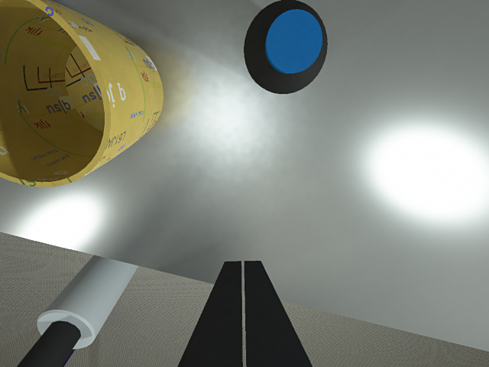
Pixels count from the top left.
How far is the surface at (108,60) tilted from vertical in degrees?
1

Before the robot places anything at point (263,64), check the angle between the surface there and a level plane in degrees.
58

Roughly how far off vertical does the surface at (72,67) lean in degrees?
90

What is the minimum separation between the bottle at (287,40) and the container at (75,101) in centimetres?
8.4

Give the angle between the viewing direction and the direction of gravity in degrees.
23

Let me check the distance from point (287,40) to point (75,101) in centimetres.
24.3

